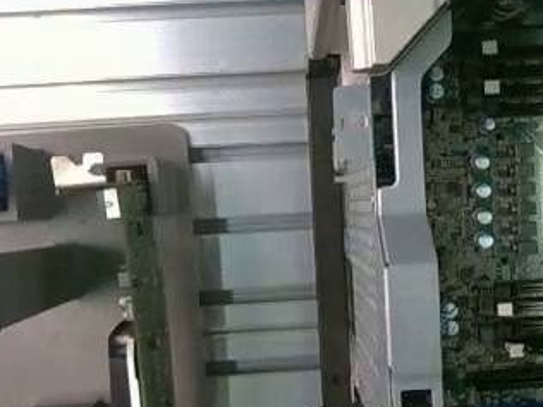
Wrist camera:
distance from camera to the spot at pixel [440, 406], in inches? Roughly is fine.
8

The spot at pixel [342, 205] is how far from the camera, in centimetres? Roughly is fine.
35

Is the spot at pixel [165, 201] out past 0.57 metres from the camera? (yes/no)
no

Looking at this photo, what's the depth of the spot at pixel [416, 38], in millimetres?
219

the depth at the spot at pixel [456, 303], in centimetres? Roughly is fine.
35

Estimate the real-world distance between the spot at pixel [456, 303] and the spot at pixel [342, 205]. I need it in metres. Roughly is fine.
0.08

